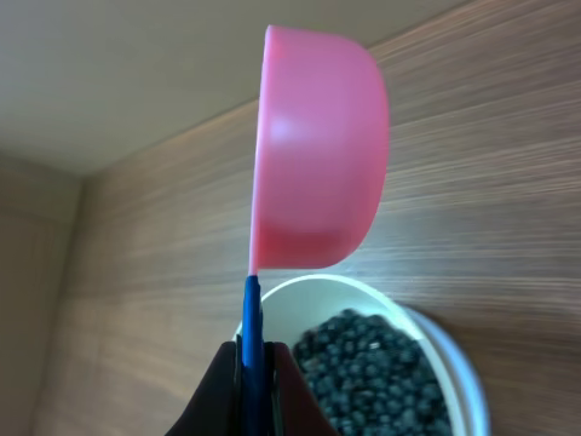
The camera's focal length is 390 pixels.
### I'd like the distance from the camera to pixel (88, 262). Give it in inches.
29.4 in

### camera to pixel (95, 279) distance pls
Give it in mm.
711 mm

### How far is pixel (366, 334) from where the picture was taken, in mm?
275 mm

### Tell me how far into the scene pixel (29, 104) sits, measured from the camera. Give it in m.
0.554 m

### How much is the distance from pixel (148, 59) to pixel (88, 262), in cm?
47.3 cm

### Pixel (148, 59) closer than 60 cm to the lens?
Yes

